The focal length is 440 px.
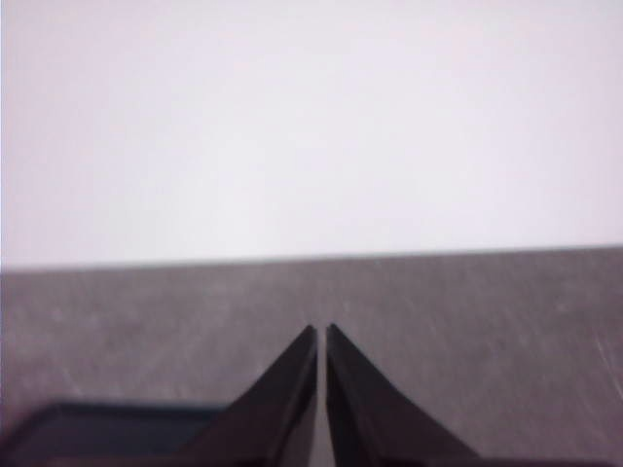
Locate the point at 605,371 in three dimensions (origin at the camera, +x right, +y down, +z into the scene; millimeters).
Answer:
(265, 129, 409)

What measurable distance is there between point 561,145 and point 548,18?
18.4cm

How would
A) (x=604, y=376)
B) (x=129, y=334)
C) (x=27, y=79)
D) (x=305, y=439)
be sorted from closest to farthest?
(x=305, y=439), (x=604, y=376), (x=129, y=334), (x=27, y=79)

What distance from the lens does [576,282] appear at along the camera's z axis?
595 millimetres

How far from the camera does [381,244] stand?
0.77 m

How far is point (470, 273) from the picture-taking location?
0.65m

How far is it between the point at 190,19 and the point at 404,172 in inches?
16.57

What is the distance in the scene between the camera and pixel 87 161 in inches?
31.51

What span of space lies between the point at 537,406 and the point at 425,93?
0.48 metres

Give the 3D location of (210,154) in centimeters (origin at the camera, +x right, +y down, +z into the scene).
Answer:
(-18.9, -13.5, 76.3)

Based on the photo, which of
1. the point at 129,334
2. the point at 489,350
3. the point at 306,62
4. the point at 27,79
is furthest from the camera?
the point at 27,79

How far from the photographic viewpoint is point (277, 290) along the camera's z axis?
2.150 ft

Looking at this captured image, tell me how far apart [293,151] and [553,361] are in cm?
48.9

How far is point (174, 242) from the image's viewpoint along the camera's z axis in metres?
0.82

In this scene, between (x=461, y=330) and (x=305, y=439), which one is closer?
(x=305, y=439)

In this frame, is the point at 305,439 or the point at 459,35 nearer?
the point at 305,439

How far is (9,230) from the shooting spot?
866mm

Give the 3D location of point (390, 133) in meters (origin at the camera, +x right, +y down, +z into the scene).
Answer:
(0.115, -0.159, 0.711)

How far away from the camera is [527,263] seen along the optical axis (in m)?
0.68

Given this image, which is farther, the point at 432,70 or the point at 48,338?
the point at 432,70

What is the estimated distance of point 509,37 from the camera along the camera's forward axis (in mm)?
645

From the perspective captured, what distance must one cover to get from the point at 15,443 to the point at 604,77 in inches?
32.68

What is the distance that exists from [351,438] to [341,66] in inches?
26.90
